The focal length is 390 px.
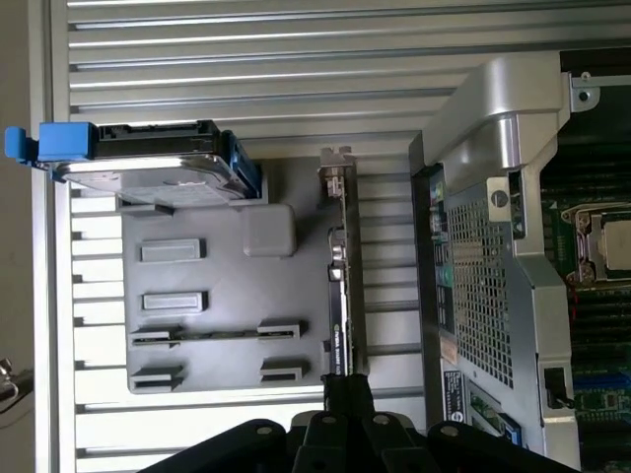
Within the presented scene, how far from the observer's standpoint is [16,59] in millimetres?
373

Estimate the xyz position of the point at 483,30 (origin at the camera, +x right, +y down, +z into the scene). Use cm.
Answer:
(16.3, -20.4, 37.0)

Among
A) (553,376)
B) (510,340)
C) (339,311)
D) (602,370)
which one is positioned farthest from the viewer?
(602,370)

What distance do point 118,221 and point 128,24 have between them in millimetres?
193

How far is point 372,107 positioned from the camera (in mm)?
367

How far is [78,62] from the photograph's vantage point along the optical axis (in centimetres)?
37.0

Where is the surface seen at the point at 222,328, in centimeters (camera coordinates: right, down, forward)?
(-8.4, 7.9, 35.1)

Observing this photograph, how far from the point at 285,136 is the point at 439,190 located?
150 millimetres

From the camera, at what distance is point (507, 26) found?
37.1cm

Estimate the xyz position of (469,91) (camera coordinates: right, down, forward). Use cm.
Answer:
(8.7, -8.5, 21.7)

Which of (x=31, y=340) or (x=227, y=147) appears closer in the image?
(x=227, y=147)

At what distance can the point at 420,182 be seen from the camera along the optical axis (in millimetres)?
346

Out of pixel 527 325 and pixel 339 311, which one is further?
pixel 339 311

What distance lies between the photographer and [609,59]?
0.194 metres

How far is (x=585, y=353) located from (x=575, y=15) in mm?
319

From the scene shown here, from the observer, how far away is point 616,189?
34.0cm

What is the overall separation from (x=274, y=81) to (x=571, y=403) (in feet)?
1.106

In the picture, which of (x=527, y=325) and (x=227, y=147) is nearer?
(x=527, y=325)

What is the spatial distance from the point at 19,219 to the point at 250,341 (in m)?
0.253

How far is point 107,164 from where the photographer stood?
210 mm

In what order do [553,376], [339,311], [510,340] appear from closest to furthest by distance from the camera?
1. [553,376]
2. [510,340]
3. [339,311]

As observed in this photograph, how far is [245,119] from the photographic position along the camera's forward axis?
36.8 centimetres

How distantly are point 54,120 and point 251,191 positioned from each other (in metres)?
0.218
